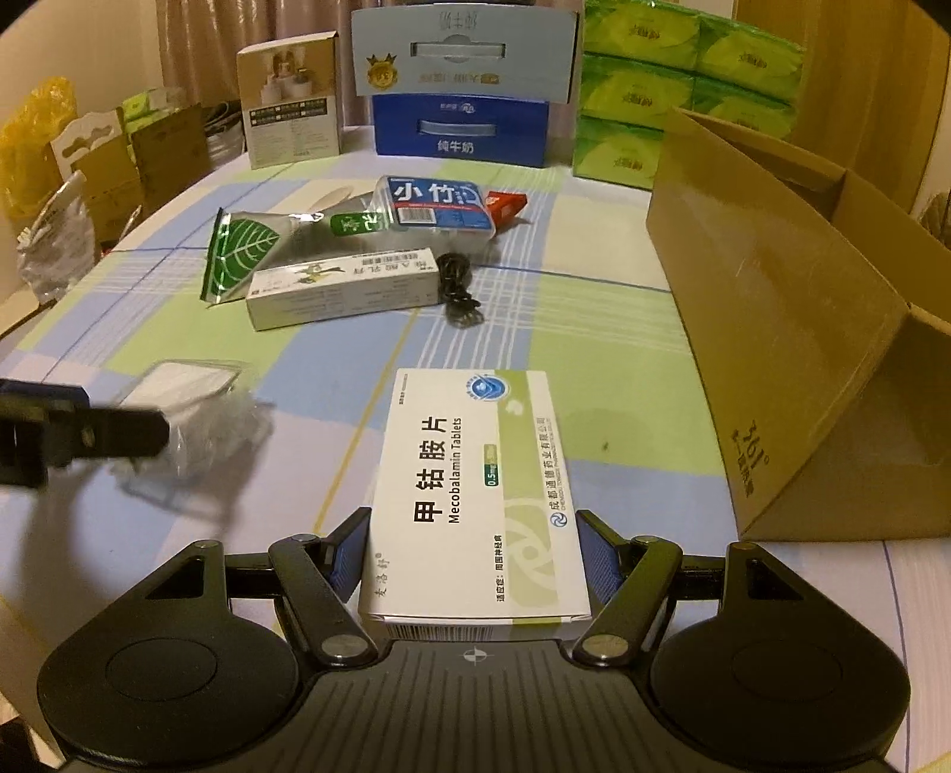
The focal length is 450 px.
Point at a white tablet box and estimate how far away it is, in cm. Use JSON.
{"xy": [476, 494], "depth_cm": 13.5}
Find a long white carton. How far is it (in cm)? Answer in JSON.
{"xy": [345, 289], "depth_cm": 26.3}
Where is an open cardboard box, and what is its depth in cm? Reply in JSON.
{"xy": [773, 333], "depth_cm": 15.8}
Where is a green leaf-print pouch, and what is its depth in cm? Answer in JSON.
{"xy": [238, 256], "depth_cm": 28.6}
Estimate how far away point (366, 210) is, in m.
0.300
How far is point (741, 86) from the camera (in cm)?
32.8
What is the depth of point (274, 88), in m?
0.424
